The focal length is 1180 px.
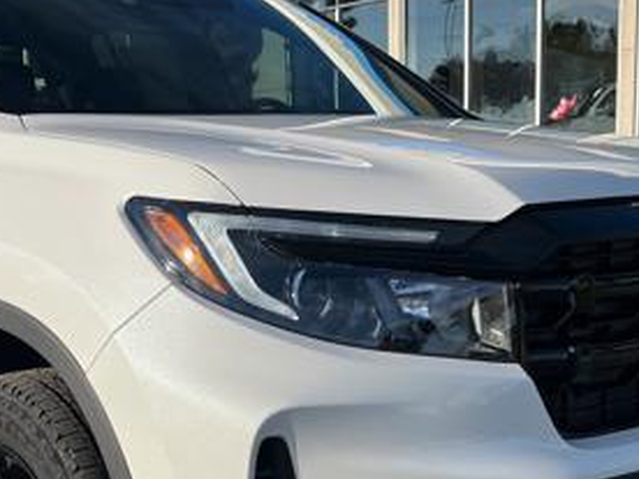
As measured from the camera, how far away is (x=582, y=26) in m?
17.3

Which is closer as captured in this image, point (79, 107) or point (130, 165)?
point (130, 165)

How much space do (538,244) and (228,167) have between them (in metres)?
0.56

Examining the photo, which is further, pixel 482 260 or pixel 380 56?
pixel 380 56

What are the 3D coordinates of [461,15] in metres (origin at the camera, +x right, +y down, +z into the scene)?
(2.22, -3.51, 18.94)

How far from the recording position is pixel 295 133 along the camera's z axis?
2627mm

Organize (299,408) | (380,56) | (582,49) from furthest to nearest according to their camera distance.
(582,49) → (380,56) → (299,408)

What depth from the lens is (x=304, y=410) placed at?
75.5 inches

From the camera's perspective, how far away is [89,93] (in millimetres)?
2987

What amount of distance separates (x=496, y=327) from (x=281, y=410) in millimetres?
407

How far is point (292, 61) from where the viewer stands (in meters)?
3.69

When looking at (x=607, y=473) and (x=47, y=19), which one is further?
(x=47, y=19)

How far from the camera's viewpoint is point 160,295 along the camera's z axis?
6.66 ft

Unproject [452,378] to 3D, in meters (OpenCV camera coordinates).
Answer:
(0.22, 0.23, 1.98)

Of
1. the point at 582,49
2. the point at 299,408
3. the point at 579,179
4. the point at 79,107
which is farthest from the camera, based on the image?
the point at 582,49

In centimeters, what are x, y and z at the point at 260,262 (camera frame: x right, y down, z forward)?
(-10, 4, 201)

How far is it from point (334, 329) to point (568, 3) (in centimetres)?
1628

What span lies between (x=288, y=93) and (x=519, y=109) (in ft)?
49.5

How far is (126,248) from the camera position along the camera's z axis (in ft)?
6.91

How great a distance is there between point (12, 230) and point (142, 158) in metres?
0.37

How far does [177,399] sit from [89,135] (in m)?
0.72

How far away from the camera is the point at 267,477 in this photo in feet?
6.35

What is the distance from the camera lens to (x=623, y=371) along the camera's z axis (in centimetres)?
219
